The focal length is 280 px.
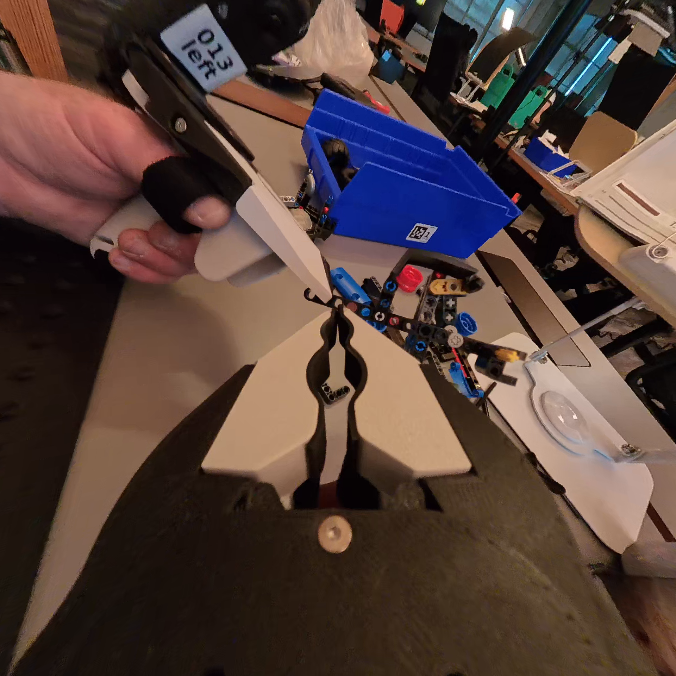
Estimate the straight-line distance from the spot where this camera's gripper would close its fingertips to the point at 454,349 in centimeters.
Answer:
22.8

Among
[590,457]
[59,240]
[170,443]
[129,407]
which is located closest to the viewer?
[170,443]

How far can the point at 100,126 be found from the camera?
0.132 m

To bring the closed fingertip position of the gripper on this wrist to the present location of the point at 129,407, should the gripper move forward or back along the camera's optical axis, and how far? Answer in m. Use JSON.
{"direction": "forward", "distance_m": 0.032}

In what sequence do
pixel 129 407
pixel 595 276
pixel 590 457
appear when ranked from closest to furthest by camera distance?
1. pixel 129 407
2. pixel 590 457
3. pixel 595 276

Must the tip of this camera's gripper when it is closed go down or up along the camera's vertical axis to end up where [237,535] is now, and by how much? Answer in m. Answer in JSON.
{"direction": "down", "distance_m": 0.049}

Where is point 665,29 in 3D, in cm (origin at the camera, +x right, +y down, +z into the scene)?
(163.7, -154.0, 141.6)

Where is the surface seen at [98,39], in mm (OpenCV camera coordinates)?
(-1669, -2079, 1976)

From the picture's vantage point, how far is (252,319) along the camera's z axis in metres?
0.261

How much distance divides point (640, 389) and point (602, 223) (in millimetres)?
1278

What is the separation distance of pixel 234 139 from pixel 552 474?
1.275 ft

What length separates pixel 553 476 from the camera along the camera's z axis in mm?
281

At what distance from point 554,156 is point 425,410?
2.383m

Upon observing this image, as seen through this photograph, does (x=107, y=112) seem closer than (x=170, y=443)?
No

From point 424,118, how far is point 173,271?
1.103 m

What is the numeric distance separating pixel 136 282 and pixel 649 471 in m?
0.588

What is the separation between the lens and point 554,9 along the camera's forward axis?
16.183ft

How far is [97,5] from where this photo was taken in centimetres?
240.2

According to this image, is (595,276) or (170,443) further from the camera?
(595,276)

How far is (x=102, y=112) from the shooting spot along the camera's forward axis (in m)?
0.132

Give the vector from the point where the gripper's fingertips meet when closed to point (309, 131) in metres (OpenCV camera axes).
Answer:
(-0.045, -0.302, 0.282)

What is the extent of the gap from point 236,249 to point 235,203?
24 millimetres

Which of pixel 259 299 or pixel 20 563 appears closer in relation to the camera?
pixel 20 563

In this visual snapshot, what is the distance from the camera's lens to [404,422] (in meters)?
0.075

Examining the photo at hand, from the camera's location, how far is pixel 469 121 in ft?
7.288

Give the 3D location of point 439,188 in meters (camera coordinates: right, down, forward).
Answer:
(0.127, -0.186, 0.353)

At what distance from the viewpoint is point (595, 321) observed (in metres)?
0.282
